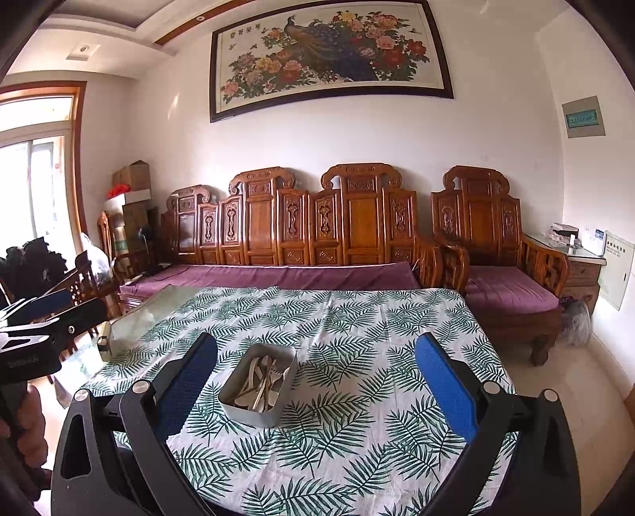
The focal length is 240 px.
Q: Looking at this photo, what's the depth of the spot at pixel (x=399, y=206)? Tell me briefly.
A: 1.45 m.
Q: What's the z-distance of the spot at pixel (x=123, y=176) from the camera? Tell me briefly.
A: Around 1.65 m.
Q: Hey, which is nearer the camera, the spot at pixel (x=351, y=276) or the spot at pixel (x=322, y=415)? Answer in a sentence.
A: The spot at pixel (x=322, y=415) is closer.
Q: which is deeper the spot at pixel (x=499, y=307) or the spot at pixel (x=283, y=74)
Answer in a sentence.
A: The spot at pixel (x=283, y=74) is farther.
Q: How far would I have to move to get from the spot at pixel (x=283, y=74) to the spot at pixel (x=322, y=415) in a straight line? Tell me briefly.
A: Estimated: 1.93 m.
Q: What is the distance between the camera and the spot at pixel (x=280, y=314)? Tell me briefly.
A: 0.81 m.
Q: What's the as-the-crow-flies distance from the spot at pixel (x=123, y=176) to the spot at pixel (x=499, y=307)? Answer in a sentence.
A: I get 2.94 m.
